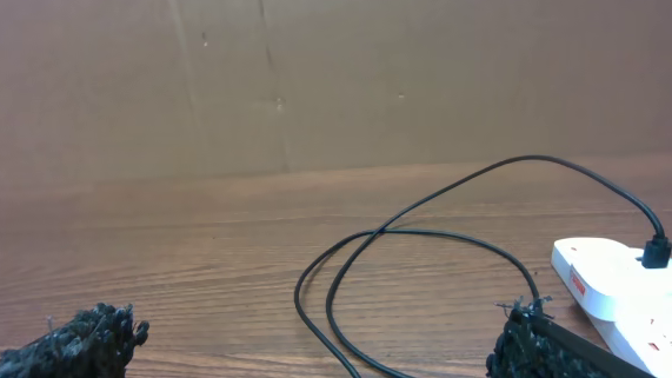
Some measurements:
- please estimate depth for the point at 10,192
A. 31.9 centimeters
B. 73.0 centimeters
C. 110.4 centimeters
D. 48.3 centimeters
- B
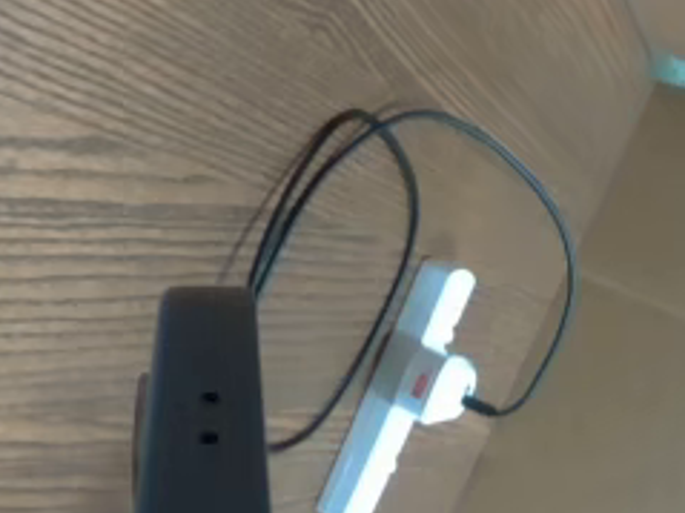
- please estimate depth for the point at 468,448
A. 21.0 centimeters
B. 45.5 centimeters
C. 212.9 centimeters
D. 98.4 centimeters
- D
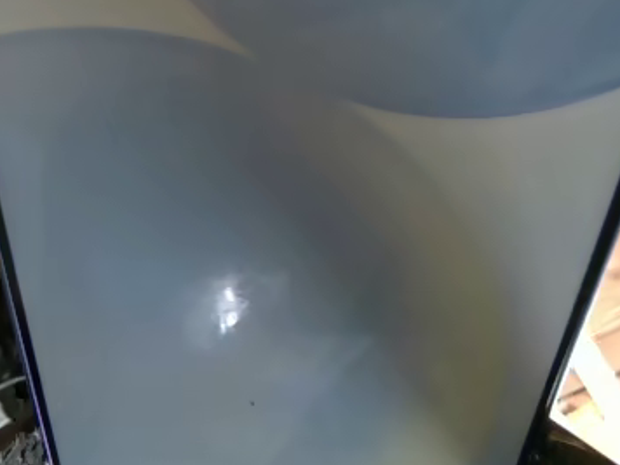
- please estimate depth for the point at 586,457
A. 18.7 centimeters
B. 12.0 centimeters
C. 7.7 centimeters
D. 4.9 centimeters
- C
